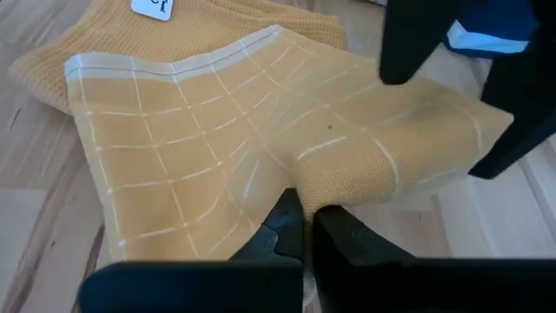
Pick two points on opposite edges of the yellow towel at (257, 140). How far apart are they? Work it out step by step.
Physical size ≈ 22.2 cm
Edge pixels: (90, 165), (489, 106)
Apparent size = √((489 - 90)² + (165 - 106)²) = 403 px
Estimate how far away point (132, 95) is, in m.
0.221
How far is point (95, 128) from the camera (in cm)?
19.3
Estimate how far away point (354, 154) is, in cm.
9.6
